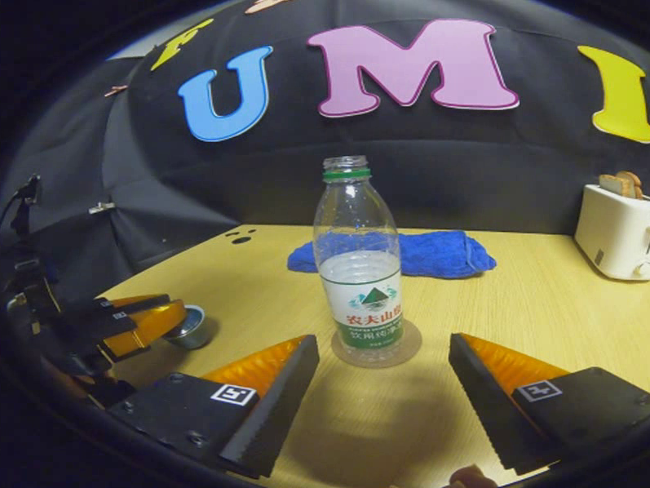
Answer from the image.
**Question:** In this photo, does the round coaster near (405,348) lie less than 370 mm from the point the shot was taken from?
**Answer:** yes

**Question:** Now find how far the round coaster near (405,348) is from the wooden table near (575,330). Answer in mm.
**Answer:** 227 mm

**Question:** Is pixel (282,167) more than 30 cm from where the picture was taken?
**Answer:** yes

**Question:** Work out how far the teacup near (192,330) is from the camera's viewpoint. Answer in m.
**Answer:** 0.300 m

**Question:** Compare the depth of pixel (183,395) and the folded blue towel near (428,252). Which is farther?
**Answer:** the folded blue towel near (428,252)

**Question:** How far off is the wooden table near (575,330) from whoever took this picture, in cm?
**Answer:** 20.6 cm

